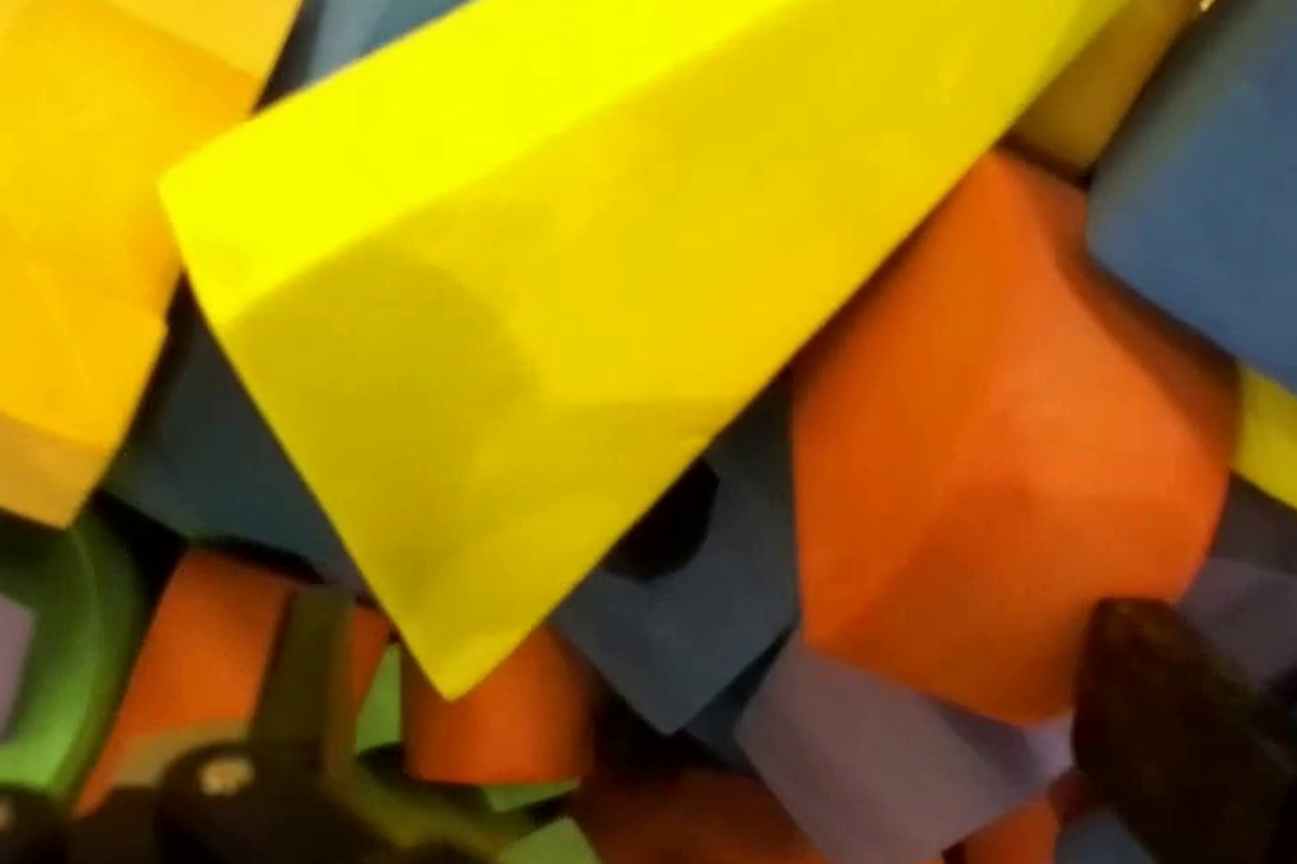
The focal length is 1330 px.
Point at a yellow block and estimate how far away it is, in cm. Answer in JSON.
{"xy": [533, 235], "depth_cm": 13.8}
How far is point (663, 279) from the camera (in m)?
0.15
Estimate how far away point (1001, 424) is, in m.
0.14
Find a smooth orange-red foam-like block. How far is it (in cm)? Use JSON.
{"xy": [1019, 411], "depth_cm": 14.4}
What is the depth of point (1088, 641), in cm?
15.8
